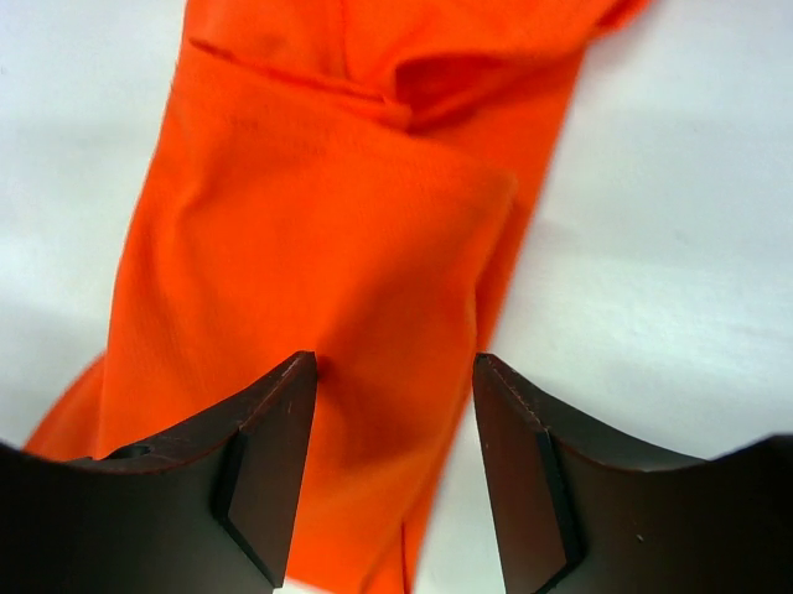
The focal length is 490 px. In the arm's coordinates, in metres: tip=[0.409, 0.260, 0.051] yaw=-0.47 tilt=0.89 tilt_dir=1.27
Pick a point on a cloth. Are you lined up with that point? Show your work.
Cloth: pixel (337, 201)
Spot straight below the gripper: (395, 361)
Offset right in the picture ≈ -0.016 m
Offset up in the picture ≈ 0.049 m
Picture right, in the arm's axes = (cos(yaw), sin(yaw)) = (cos(-0.47), sin(-0.47)) = (0.892, -0.453)
Picture up, in the arm's axes = (-sin(yaw), cos(yaw)) = (0.453, 0.892)
Move = offset right × picture right + offset up × picture up = -0.016 × (0.892, -0.453) + 0.049 × (0.453, 0.892) = (0.008, 0.051) m
Target = tip + move = (0.409, 0.260) + (0.008, 0.051) = (0.417, 0.311) m
Distance to move = √(0.008² + 0.051²) = 0.052 m
Lined up (within 0.02 m)? 0.052 ≥ 0.02, so no
